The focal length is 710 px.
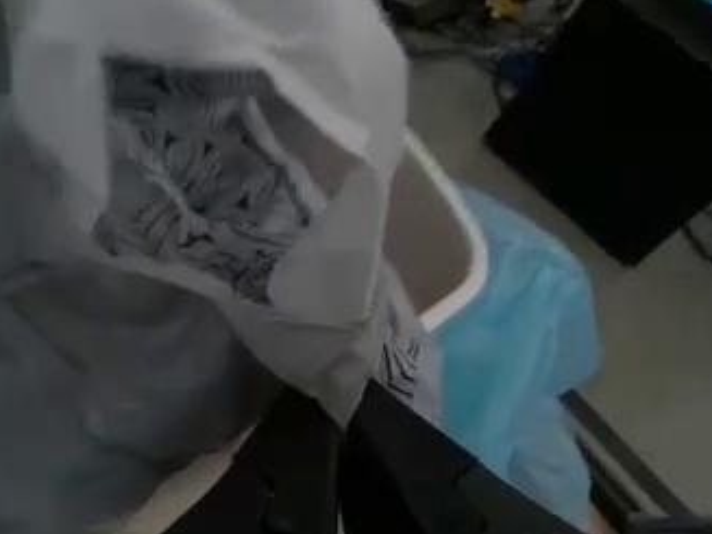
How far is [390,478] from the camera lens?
73 millimetres

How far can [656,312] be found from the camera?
213.0cm

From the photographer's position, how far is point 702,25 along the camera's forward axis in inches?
76.13

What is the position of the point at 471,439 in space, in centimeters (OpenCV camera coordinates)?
(5.6, 8.6, 36.1)

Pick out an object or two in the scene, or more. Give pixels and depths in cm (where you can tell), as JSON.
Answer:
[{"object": "blue bag", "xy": [532, 358], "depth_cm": 36.0}, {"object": "black-and-white printed packet", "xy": [192, 192]}]

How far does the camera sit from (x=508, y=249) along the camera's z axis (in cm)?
40.2

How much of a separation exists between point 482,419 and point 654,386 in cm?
174.0

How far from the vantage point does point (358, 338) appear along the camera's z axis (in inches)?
3.67

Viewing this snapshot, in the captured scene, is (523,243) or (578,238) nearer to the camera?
(523,243)

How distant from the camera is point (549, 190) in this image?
2.213 metres

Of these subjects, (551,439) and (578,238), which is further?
(578,238)

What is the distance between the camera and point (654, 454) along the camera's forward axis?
1.784m

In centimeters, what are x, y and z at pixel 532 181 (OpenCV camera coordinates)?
(52.2, -25.5, 223.7)

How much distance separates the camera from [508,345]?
36.2 cm

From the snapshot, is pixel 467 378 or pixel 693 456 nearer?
pixel 467 378

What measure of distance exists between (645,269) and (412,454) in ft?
7.633

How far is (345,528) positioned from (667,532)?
21.10 inches

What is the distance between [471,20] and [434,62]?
0.956 ft
